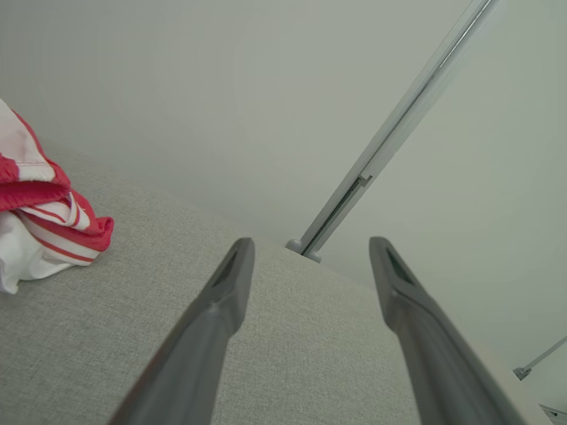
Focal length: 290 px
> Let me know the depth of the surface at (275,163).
Roughly 72.2 cm from the viewpoint.
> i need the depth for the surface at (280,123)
Approximately 68.1 cm.
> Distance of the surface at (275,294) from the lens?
It's roughly 35.0 cm from the lens.
